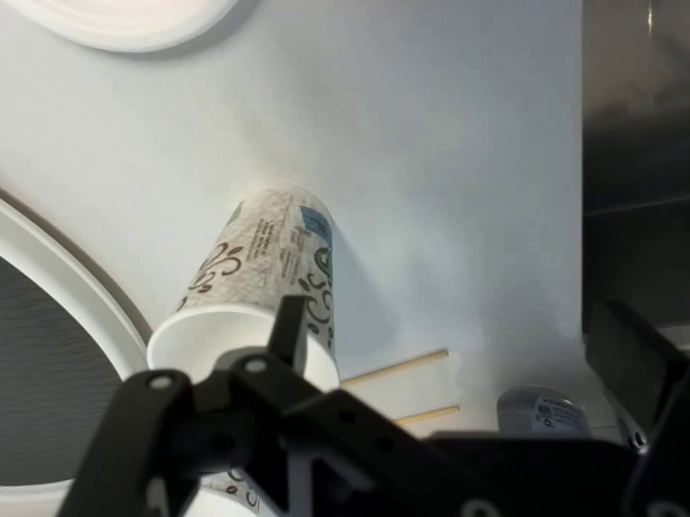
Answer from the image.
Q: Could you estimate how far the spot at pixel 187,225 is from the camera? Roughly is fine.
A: It's 34 centimeters away.
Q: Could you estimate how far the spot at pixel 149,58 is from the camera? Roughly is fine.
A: It's 27 centimeters away.
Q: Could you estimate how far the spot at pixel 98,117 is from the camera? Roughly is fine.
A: It's 29 centimeters away.
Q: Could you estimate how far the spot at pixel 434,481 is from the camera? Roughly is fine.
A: It's 7 centimeters away.
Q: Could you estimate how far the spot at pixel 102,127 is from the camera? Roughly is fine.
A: It's 30 centimeters away.
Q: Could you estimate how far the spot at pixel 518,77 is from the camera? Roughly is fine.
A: It's 26 centimeters away.
